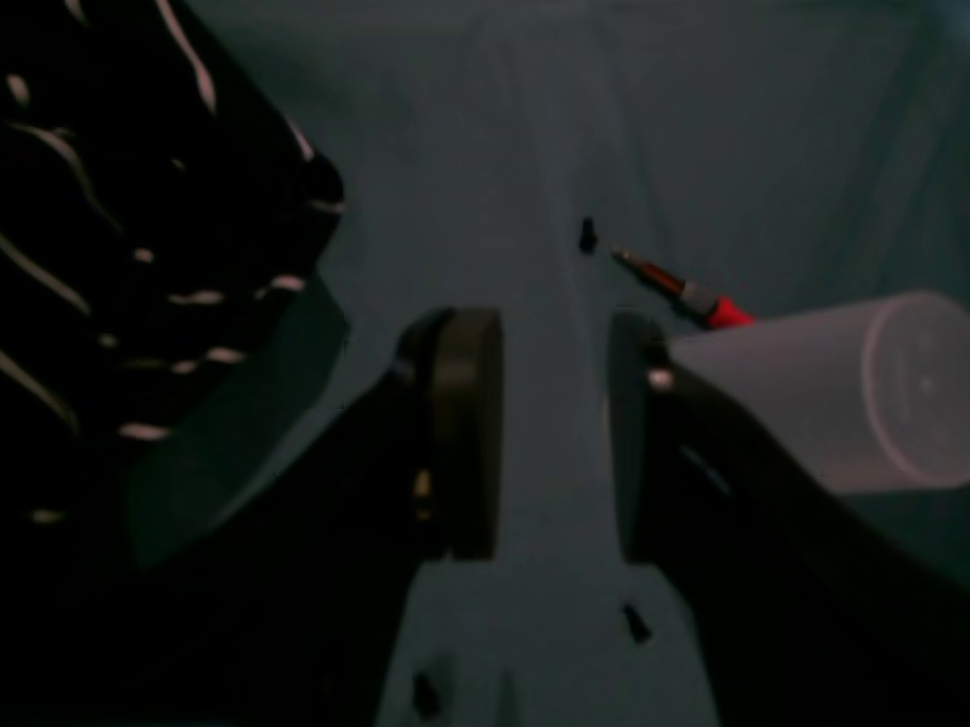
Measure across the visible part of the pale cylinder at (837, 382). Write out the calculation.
True size ≈ 6.5 cm
Edges: (823, 309), (859, 494)
Size in pixels = sqrt((859 - 823)^2 + (494 - 309)^2) = 188 px
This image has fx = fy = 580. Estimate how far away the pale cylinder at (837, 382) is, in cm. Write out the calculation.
Distance = focal length * true size / size in pixels = 580 * 6.5 / 188 = 20.1 cm
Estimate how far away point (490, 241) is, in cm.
27.4
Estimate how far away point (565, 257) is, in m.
0.290
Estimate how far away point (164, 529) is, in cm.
20.2
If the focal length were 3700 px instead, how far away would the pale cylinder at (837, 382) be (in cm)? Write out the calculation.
Distance = focal length * true size / size in pixels = 3700 * 6.5 / 188 = 127.9 cm
